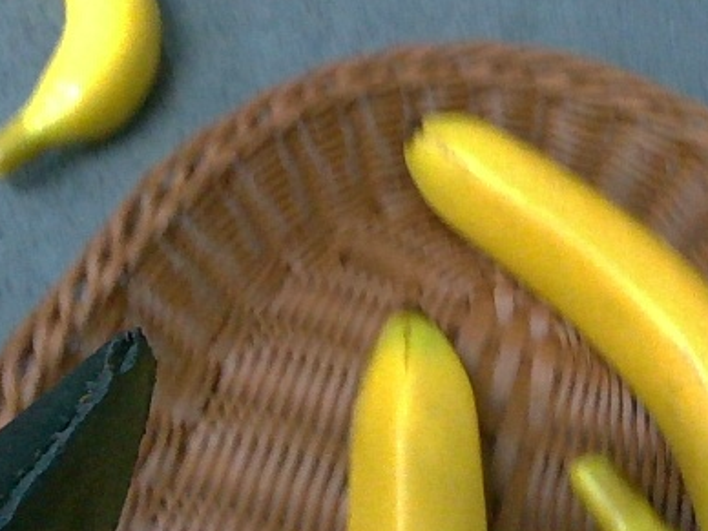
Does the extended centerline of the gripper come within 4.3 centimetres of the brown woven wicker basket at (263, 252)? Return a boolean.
false
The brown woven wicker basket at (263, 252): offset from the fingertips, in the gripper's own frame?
left: 4.6 centimetres, down: 8.5 centimetres, forward: 13.9 centimetres
